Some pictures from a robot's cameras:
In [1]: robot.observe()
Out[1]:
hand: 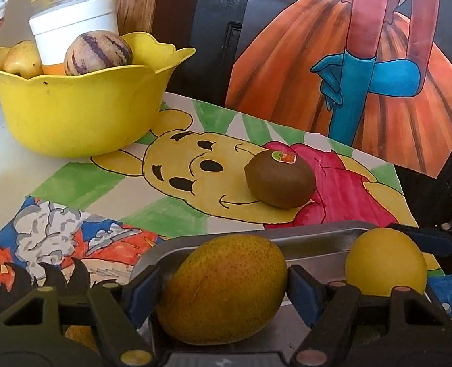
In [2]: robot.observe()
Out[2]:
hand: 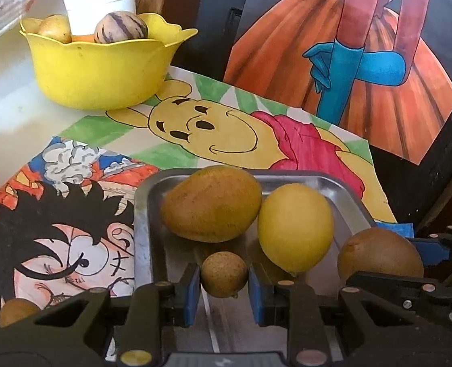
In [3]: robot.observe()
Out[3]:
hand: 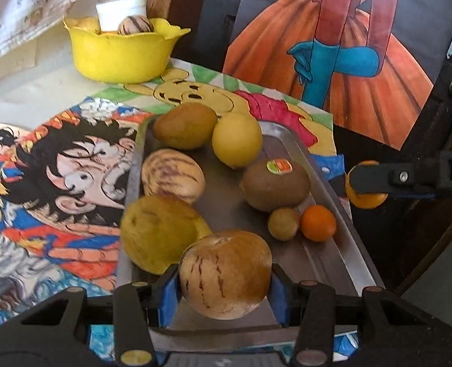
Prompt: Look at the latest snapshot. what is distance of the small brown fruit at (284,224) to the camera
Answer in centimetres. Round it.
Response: 24 cm.

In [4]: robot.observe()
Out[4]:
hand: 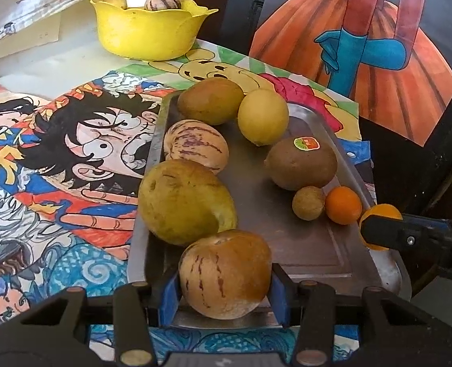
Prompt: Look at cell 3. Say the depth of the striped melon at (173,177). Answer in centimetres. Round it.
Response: 23 cm.

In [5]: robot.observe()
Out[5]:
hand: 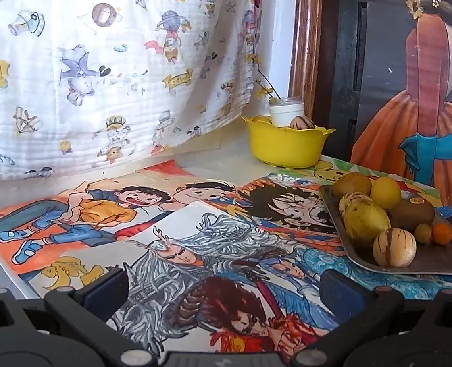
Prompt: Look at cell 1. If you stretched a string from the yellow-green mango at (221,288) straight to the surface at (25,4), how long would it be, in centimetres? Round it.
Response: 35 cm.

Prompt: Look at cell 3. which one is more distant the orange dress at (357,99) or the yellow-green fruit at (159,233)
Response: The orange dress.

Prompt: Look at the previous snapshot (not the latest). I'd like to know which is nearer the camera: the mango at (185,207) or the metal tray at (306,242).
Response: The mango.

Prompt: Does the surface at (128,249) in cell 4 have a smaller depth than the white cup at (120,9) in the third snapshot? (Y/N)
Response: Y.

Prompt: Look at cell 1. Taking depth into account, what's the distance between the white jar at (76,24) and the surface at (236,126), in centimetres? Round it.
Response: 24 cm.

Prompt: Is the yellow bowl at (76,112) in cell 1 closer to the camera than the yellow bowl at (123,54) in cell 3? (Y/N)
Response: Y.

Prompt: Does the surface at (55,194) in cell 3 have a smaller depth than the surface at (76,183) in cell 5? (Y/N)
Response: Y.

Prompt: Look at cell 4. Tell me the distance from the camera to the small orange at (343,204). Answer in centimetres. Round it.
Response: 23 cm.

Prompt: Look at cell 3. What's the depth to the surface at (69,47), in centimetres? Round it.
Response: 48 cm.

